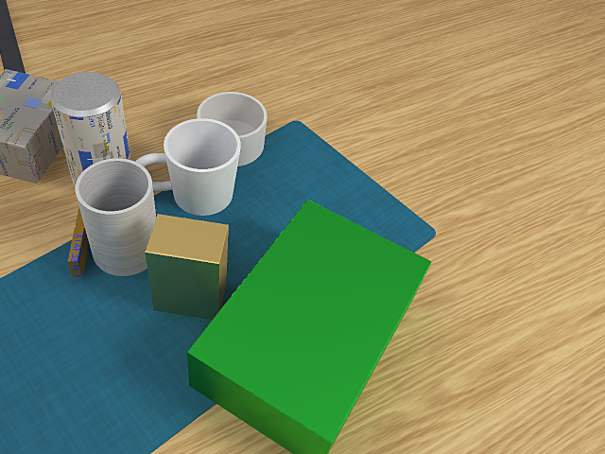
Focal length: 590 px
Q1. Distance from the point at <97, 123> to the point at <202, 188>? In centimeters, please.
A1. 11.8 centimeters.

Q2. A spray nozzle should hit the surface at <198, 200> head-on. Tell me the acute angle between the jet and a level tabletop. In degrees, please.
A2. 5°.

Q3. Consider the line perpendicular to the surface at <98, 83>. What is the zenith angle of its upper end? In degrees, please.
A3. 0°.

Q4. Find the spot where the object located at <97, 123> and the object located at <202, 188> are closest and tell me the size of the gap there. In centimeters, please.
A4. 1.7 centimeters.

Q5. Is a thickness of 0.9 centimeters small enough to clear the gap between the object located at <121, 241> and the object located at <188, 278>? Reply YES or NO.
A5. YES.

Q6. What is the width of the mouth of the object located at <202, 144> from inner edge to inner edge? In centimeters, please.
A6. 7.0 centimeters.

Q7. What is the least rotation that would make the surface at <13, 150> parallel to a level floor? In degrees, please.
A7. 90°.

